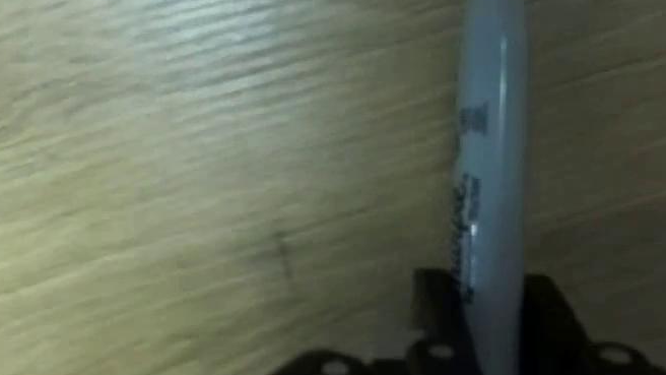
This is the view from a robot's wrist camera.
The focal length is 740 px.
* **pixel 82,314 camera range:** 19.4 centimeters
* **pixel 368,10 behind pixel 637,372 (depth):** 7.0 centimeters
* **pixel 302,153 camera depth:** 19.2 centimeters
